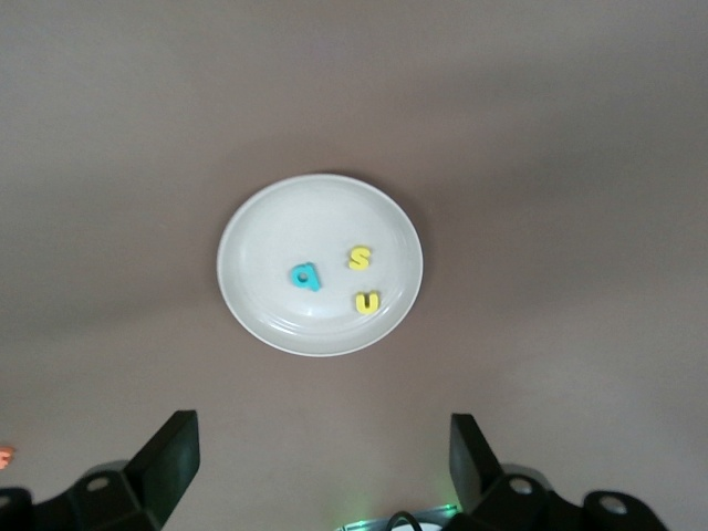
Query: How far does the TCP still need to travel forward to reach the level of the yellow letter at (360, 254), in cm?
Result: 27.1 cm
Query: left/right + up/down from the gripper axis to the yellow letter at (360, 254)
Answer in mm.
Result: 17 mm to the right, then 41 mm up
